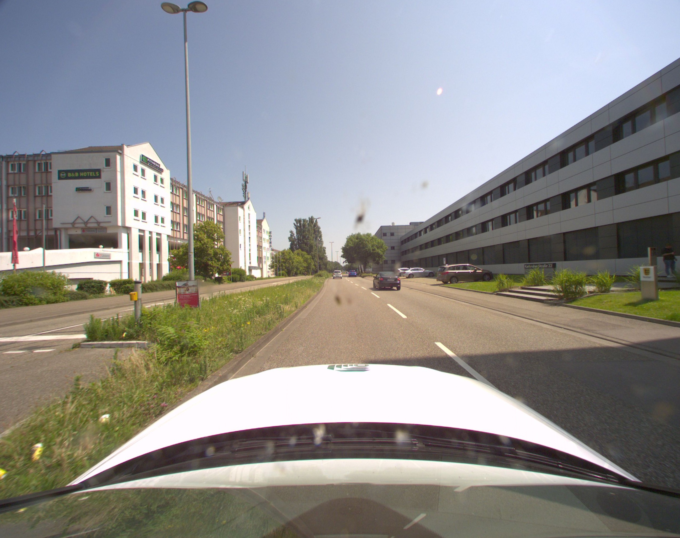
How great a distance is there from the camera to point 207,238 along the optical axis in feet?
113

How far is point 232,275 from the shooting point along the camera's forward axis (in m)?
42.2

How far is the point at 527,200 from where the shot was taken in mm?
23913

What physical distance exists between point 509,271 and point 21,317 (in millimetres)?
35645

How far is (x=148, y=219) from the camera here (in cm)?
3483

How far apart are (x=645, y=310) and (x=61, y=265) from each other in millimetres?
39415

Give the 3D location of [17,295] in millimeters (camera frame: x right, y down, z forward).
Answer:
(-18661, 1599, 14533)

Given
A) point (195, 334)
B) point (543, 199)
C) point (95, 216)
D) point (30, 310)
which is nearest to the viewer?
point (195, 334)

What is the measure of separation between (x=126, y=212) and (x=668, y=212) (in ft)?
157

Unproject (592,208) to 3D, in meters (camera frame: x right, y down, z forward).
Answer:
(17.22, -4.03, 17.70)

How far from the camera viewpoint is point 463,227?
37.1 metres

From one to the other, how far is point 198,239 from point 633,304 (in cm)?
3775

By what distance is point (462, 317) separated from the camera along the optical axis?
26.1ft

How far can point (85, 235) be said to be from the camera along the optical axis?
31.6 m

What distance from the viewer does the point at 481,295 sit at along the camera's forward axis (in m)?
13.1

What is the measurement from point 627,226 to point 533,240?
8058 millimetres

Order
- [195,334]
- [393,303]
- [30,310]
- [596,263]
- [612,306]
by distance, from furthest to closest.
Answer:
[596,263], [30,310], [393,303], [612,306], [195,334]

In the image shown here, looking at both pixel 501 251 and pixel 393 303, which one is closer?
pixel 393 303

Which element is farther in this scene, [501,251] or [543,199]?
[501,251]

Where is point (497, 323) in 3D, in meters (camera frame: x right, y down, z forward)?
(4.19, 1.52, 6.98)

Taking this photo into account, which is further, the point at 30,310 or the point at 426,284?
the point at 426,284

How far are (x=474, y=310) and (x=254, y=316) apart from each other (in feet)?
24.9

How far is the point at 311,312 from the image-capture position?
9457 mm
